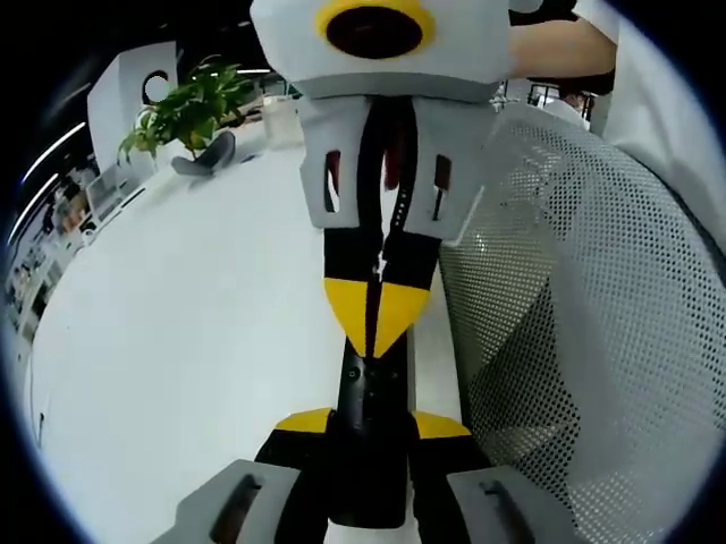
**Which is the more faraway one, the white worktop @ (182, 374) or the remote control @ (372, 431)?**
The white worktop.

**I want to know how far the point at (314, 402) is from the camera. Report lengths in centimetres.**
13.0 cm.

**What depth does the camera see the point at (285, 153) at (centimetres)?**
45.1 cm.

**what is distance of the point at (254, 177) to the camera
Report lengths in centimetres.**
36.6 cm.

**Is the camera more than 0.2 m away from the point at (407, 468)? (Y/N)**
N.

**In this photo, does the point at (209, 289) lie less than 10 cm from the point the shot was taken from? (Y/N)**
N.

